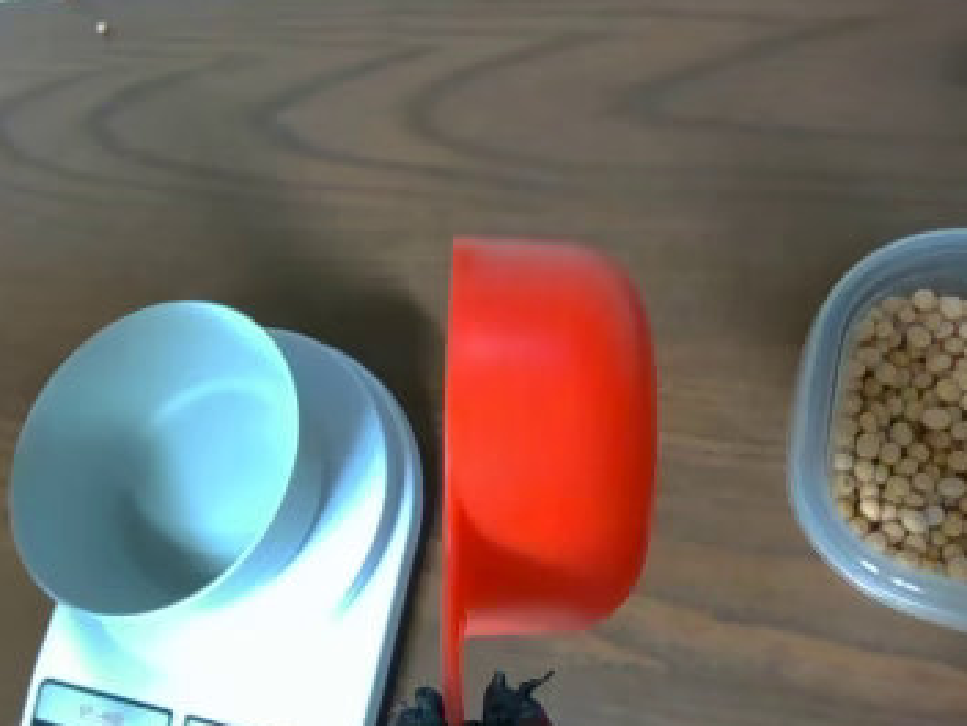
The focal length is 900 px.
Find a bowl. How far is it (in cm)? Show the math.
Location: (163, 482)
Opposite edges: (138, 312), (181, 603)
Span in the image = √((181 − 138)² + (603 − 312)²) = 294 px
Actual span ≈ 11.1 cm
Distance = focal length × actual span ÷ span in the image = 900 × 11.1 ÷ 294 = 34.0 cm
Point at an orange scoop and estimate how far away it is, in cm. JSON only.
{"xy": [548, 460], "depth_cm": 9.5}
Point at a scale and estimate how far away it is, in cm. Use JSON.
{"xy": [199, 716], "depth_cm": 34.4}
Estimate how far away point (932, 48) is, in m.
0.368
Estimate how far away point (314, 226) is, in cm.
43.6
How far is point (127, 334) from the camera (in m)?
0.340
